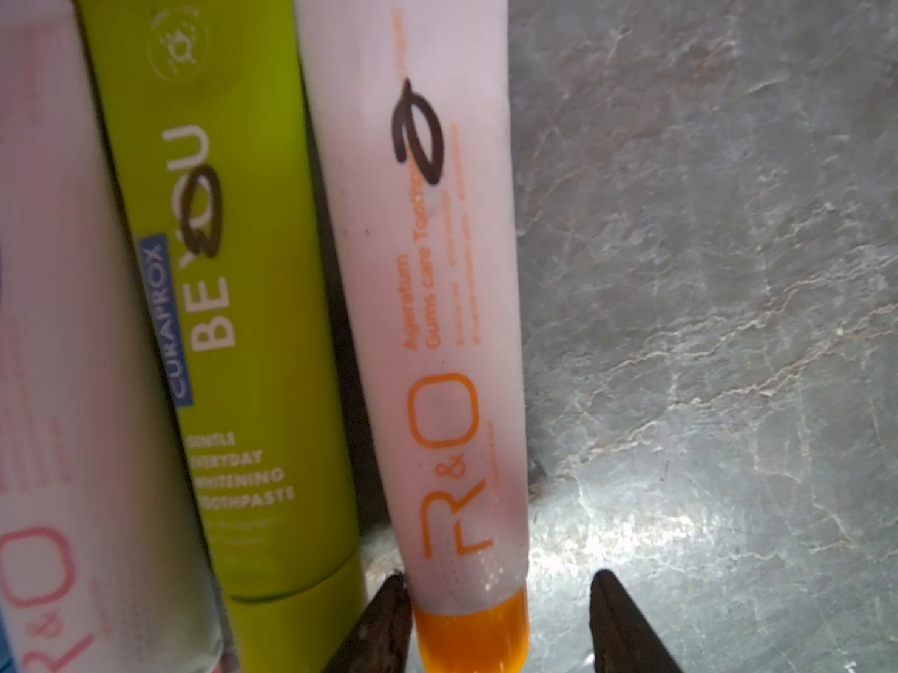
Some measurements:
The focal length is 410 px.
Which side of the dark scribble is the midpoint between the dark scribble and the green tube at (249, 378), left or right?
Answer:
Left
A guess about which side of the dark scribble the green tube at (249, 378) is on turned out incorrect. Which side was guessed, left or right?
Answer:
Right
